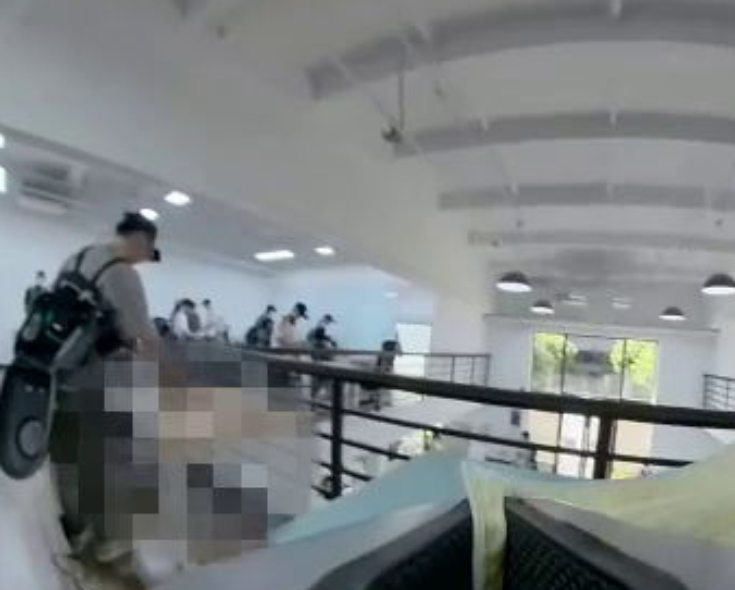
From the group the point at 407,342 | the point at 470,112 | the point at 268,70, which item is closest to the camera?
the point at 268,70

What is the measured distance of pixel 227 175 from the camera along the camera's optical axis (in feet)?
9.407

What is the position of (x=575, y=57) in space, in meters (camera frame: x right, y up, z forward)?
(1.634, 2.226, 2.257)

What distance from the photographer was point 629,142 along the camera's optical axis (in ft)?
9.598

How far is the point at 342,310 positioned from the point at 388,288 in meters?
1.074

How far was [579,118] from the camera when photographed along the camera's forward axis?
2973 millimetres

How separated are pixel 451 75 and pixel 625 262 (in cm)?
470.4

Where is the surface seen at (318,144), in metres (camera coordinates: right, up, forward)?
(-0.580, 1.606, 3.615)

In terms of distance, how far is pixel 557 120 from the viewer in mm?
3126

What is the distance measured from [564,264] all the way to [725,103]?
13.607 ft

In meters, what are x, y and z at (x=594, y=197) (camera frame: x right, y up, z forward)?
(3.226, 1.592, 4.042)

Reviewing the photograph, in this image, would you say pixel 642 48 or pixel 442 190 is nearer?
pixel 642 48

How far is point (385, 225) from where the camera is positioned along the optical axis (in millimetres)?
4627

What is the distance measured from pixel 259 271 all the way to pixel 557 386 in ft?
21.870

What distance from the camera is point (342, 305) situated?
673.4cm

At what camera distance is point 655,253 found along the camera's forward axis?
14.908 ft

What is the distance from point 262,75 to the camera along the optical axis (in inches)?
116.65

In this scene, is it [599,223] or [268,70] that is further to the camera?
[599,223]

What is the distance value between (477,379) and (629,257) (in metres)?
3.952

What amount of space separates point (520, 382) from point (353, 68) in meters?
5.841

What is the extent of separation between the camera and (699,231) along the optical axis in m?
3.541

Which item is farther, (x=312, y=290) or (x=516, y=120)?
(x=312, y=290)

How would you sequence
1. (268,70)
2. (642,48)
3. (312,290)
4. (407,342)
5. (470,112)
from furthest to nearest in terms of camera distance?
(312,290)
(407,342)
(470,112)
(268,70)
(642,48)
